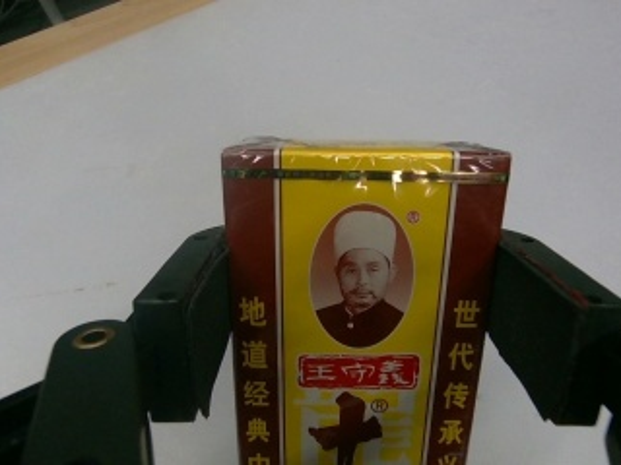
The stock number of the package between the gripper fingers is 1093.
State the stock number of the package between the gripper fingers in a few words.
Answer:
Stock number 1093
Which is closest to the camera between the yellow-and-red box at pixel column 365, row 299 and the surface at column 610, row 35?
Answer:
the yellow-and-red box at pixel column 365, row 299
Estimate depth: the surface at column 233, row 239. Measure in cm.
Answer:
approx. 8.6 centimetres
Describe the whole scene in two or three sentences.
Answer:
A yellow and dark red box with Chinese writing and an oval portrait of a man in a tall white hat stands between two dark gripper fingers. Behind it is a plain, pale surface with a light wood-coloured strip at the top left.
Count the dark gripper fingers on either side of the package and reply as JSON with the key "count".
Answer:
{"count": 2}
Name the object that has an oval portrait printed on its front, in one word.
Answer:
Box
